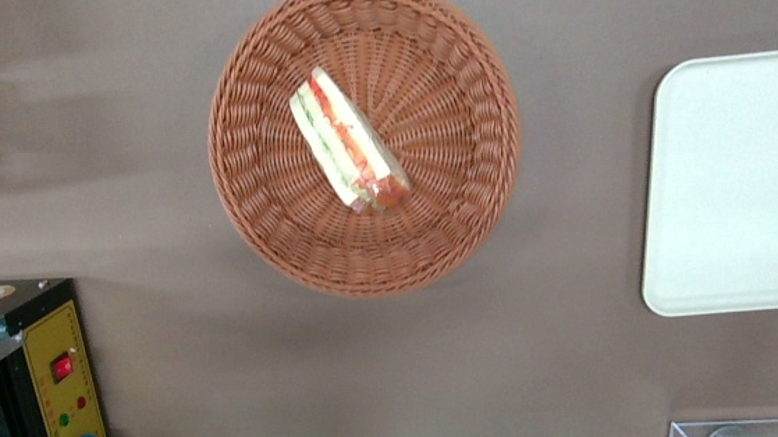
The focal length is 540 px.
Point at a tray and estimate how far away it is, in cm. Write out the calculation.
Pixel: (728, 176)
Edges: (725, 57), (725, 311)
Span in pixels = 311 − 57 = 254 px
Actual span ≈ 26.5 cm
Depth = focal length × actual span / span in pixels = 540 × 26.5 / 254 = 56.3 cm
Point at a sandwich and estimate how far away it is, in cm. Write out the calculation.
Pixel: (363, 171)
Edges: (319, 164), (369, 126)
Span in pixels = √((369 − 319)² + (164 − 126)²) = 63 px
Actual span ≈ 5.4 cm
Depth = focal length × actual span / span in pixels = 540 × 5.4 / 63 = 46.3 cm
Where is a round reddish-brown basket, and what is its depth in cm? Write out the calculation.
Pixel: (415, 64)
Edges: (209, 137), (518, 137)
Span in pixels = 518 − 209 = 309 px
Actual span ≈ 28.9 cm
Depth = focal length × actual span / span in pixels = 540 × 28.9 / 309 = 50.5 cm
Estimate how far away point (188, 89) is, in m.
0.551
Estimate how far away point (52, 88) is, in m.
0.557
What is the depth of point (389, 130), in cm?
53.7
